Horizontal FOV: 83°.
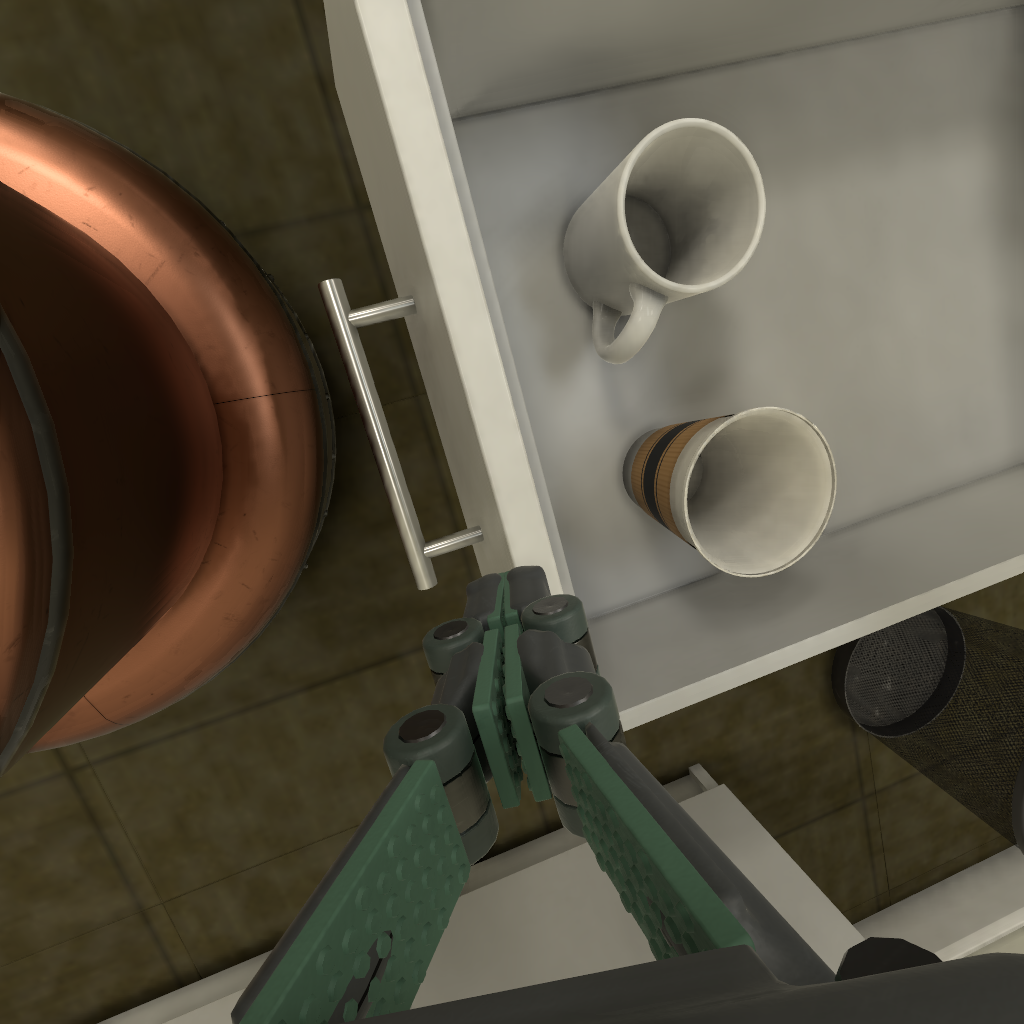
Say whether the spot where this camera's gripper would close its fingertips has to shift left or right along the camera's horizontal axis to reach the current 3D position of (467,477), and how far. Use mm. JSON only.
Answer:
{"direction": "left", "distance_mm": 25}

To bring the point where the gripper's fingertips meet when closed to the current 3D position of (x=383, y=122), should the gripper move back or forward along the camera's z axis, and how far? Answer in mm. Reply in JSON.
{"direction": "forward", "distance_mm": 47}

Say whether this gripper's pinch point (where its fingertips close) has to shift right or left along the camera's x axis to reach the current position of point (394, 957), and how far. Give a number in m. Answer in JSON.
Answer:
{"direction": "left", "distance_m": 0.017}

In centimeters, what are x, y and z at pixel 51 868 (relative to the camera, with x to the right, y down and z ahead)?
(-53.5, 41.4, 66.9)

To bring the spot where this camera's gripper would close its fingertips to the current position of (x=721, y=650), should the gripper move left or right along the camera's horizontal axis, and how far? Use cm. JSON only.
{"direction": "right", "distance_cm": 12.1}

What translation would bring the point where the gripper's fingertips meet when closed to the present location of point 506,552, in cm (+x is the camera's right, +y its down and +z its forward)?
(-0.3, -1.7, 8.6)

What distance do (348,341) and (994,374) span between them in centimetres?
49.5

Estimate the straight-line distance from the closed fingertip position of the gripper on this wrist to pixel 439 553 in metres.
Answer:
0.161

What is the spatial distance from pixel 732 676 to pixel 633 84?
36.0 cm

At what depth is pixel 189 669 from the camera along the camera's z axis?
478mm

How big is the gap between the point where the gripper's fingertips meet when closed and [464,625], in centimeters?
2.5

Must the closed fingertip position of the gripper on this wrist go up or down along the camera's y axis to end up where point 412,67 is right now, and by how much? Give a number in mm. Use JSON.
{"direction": "up", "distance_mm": 190}

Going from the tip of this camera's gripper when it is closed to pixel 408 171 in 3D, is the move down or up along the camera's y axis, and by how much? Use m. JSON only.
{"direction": "up", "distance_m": 0.157}

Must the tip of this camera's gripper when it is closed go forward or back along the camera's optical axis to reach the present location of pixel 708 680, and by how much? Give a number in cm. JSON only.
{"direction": "forward", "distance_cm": 14.6}

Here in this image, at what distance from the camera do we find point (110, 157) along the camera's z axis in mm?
411

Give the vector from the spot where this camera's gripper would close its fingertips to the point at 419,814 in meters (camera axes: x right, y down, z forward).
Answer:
(-0.015, 0.014, -0.075)

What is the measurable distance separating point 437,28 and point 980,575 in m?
0.407

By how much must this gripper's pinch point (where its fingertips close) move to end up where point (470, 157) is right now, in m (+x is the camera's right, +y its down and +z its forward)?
(-0.025, -0.246, 0.177)

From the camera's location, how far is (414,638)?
71.6 cm

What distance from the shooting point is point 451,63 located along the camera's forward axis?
279mm
